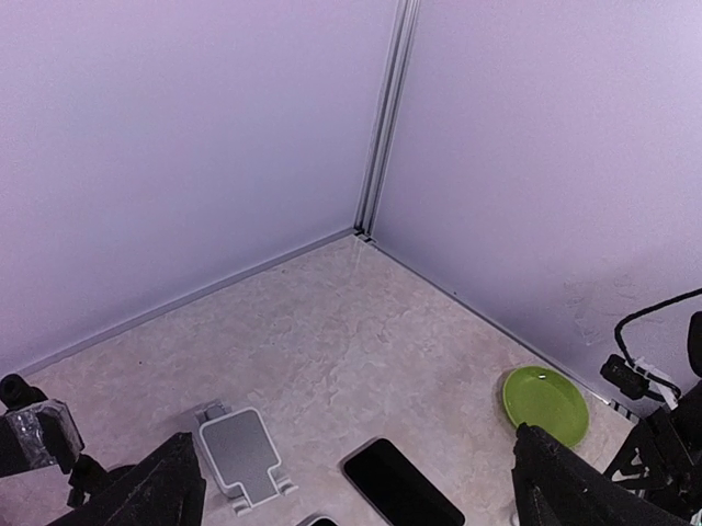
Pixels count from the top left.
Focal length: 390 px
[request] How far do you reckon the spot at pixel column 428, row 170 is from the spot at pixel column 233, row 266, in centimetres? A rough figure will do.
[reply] Just about 41 centimetres.
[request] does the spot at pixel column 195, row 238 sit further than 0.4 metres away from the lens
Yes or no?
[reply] yes
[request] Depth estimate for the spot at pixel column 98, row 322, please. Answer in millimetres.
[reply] It's 493 millimetres away.
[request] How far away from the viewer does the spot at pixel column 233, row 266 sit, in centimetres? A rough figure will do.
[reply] Depth: 66 centimetres.
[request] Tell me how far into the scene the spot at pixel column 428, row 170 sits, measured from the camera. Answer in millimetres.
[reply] Looks like 731 millimetres.
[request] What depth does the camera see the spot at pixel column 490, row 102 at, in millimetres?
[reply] 594 millimetres from the camera.
